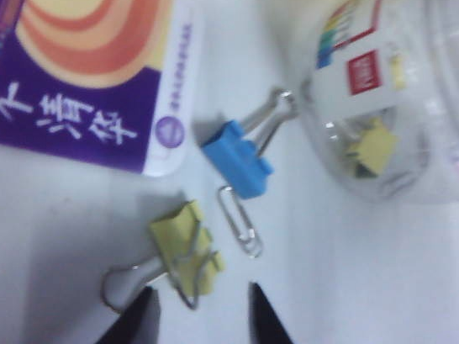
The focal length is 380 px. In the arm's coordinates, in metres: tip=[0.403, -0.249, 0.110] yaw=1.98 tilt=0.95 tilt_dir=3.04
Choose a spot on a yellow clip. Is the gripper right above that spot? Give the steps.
Yellow clip: at (373, 150)
Where the gripper would land: (159, 287)
Gap right in the picture ≈ 0.072 m
Gap up in the picture ≈ 0.050 m
Picture right, in the arm's axes = (cos(yaw), sin(yaw)) = (cos(1.98), sin(1.98)) = (-0.398, 0.917)
Picture up, in the arm's axes = (-sin(yaw), cos(yaw)) = (-0.917, -0.398)
Move = gap right × picture right + gap up × picture up = 0.072 × (-0.398, 0.917) + 0.050 × (-0.917, -0.398) = (-0.075, 0.046) m
Goal = tip + move = (0.403, -0.249) + (-0.075, 0.046) = (0.328, -0.203) m
Distance to move = √((-0.075)² + 0.046²) = 0.088 m
Lined up (within 0.02 m)? 0.088 ≥ 0.02, so no
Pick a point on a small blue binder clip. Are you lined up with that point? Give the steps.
Small blue binder clip: at (237, 158)
Where the gripper would land: (159, 287)
Gap right in the picture ≈ 0.020 m
Gap up in the picture ≈ 0.041 m
Picture right, in the arm's axes = (cos(yaw), sin(yaw)) = (cos(1.98), sin(1.98)) = (-0.398, 0.917)
Picture up, in the arm's axes = (-sin(yaw), cos(yaw)) = (-0.917, -0.398)
Move = gap right × picture right + gap up × picture up = 0.020 × (-0.398, 0.917) + 0.041 × (-0.917, -0.398) = (-0.046, 0.002) m
Goal = tip + move = (0.403, -0.249) + (-0.046, 0.002) = (0.357, -0.247) m
Distance to move = √((-0.046)² + 0.002²) = 0.046 m
Lined up (within 0.02 m)? 0.046 ≥ 0.02, so no
